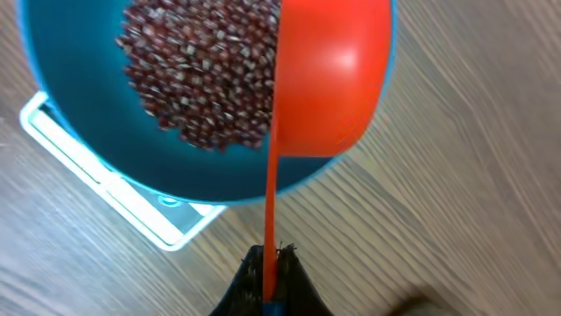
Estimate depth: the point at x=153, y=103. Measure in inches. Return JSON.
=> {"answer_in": 6.9}
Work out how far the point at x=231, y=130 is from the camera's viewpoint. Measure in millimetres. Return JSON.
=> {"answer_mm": 186}
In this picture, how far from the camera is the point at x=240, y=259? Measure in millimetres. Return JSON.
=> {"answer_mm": 252}
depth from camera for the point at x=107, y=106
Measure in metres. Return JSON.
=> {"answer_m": 0.155}
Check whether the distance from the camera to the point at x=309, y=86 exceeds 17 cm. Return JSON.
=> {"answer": false}
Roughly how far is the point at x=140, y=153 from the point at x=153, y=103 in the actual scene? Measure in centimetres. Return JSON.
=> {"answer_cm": 3.8}
